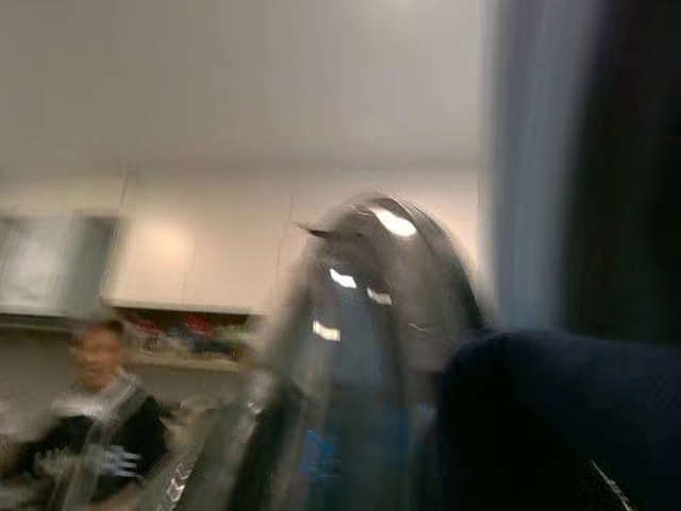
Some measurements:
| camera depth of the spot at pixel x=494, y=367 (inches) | 3.1 |
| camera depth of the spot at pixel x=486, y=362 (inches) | 3.2 |
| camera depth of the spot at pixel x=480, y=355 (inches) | 3.2 |
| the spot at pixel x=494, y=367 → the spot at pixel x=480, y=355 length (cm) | 0.3 |
